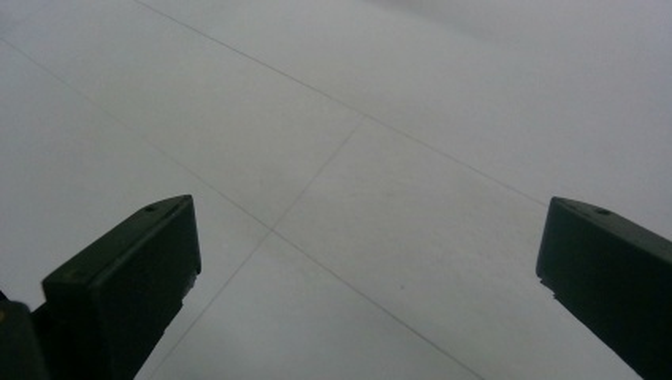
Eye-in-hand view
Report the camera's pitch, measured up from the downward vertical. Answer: 27 deg
